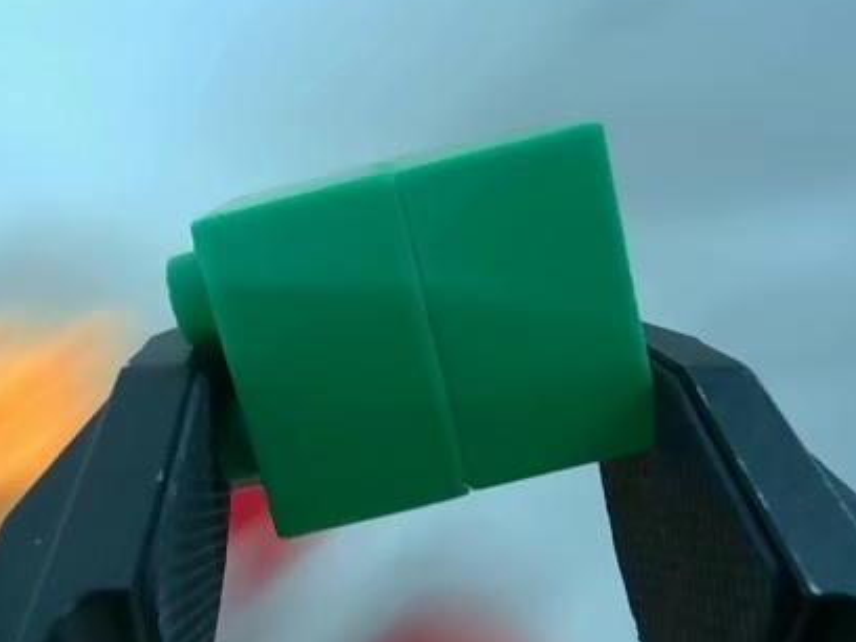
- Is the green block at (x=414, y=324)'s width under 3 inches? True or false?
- True.
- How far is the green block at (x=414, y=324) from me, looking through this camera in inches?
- Approximately 3.1 inches.
